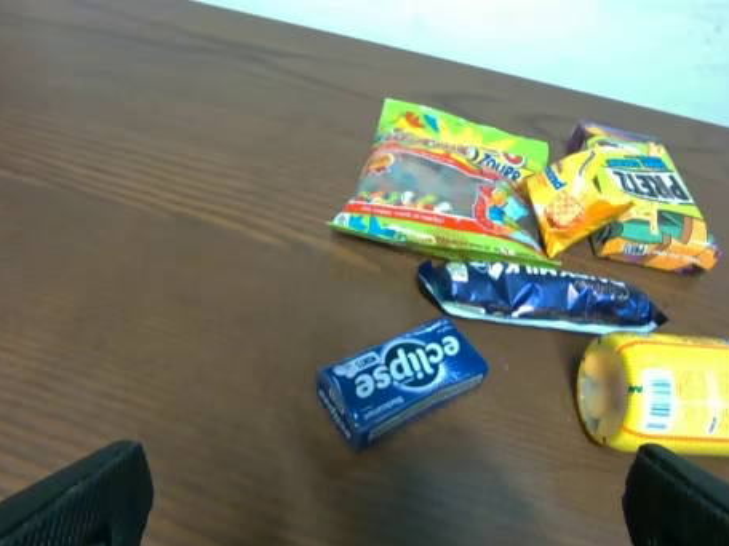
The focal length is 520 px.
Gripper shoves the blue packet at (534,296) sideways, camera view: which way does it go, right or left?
right
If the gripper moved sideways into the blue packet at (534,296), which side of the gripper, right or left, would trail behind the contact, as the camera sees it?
left
